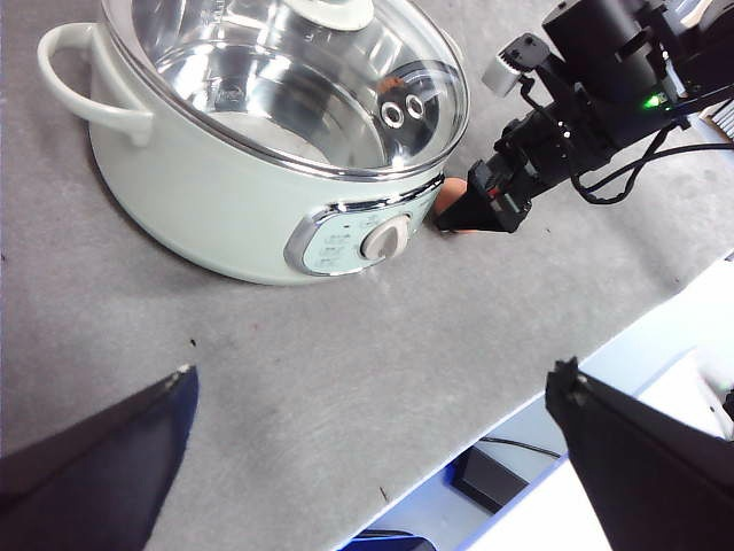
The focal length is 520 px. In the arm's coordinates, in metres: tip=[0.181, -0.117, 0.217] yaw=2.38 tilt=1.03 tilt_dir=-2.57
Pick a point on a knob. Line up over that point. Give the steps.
Knob: at (385, 241)
Spot straight below the gripper: (233, 532)
Gap right in the picture ≈ 0.058 m
Gap up in the picture ≈ 0.162 m
Picture right, in the arm's axes = (cos(yaw), sin(yaw)) = (cos(2.38), sin(2.38)) = (-0.724, 0.690)
Picture up, in the arm's axes = (-sin(yaw), cos(yaw)) = (-0.690, -0.724)
Move = gap right × picture right + gap up × picture up = 0.058 × (-0.724, 0.690) + 0.162 × (-0.690, -0.724) = (-0.154, -0.077) m
Goal = tip + move = (0.181, -0.117) + (-0.154, -0.077) = (0.027, -0.194) m
Distance to move = √((-0.154)² + (-0.077)²) = 0.172 m
Lined up already (within 0.02 m)? 0.172 ≥ 0.02, so no
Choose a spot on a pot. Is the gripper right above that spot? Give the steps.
Pot: at (296, 100)
Spot straight below the gripper: (233, 532)
Gap right in the picture ≈ -0.006 m, ignoring height (the point only appears right of the landing spot because of the viewpoint)
Gap up in the picture ≈ 0.331 m
Picture right, in the arm's axes = (cos(yaw), sin(yaw)) = (cos(2.38), sin(2.38)) = (-0.724, 0.690)
Picture up, in the arm's axes = (-sin(yaw), cos(yaw)) = (-0.690, -0.724)
Move = gap right × picture right + gap up × picture up = -0.006 × (-0.724, 0.690) + 0.331 × (-0.690, -0.724) = (-0.224, -0.244) m
Goal = tip + move = (0.181, -0.117) + (-0.224, -0.244) = (-0.043, -0.361) m
Distance to move = √((-0.224)² + (-0.244)²) = 0.331 m
Lined up (within 0.02 m)? 0.331 ≥ 0.02, so no
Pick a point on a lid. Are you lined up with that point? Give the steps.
Lid: at (365, 102)
Spot straight below the gripper: (233, 532)
Gap right in the picture ≈ 0.046 m
Gap up in the picture ≈ 0.316 m
Picture right, in the arm's axes = (cos(yaw), sin(yaw)) = (cos(2.38), sin(2.38)) = (-0.724, 0.690)
Picture up, in the arm's axes = (-sin(yaw), cos(yaw)) = (-0.690, -0.724)
Move = gap right × picture right + gap up × picture up = 0.046 × (-0.724, 0.690) + 0.316 × (-0.690, -0.724) = (-0.251, -0.197) m
Goal = tip + move = (0.181, -0.117) + (-0.251, -0.197) = (-0.070, -0.314) m
Distance to move = √((-0.251)² + (-0.197)²) = 0.319 m
Lined up (within 0.02 m)? 0.319 ≥ 0.02, so no
